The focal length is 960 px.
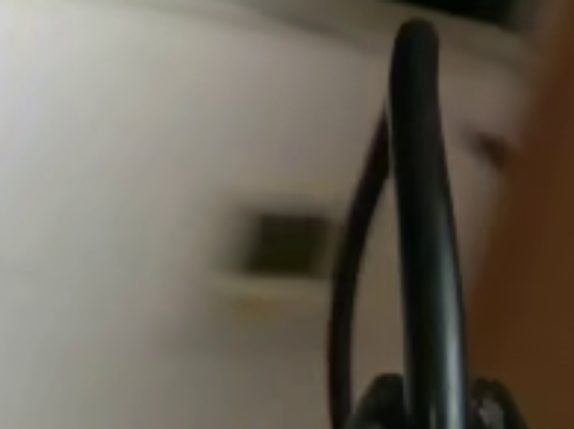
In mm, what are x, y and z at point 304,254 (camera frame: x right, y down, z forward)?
(15, 28, 720)

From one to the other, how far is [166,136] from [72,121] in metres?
0.06

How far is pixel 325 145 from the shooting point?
2.260 feet

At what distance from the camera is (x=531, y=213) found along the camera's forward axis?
2.392ft

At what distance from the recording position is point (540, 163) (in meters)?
0.72

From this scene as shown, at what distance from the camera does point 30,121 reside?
1.957 feet

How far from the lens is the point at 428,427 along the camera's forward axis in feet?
0.27

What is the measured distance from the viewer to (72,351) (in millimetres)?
686

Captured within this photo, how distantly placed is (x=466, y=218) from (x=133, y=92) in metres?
0.30

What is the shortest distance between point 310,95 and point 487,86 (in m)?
0.16

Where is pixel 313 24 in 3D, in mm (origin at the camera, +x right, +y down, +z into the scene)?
(18, -129, 644)

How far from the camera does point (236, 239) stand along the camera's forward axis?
69.1cm

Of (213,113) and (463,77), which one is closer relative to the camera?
(213,113)

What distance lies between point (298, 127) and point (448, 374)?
59.1 cm

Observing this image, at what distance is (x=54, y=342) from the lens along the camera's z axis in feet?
2.23

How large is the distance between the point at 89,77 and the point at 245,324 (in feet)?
0.76

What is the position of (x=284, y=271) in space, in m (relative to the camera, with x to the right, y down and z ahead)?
(0.000, 0.041, 0.721)

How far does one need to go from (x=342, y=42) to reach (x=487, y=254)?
22.8 centimetres

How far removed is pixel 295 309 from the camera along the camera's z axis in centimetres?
74.3
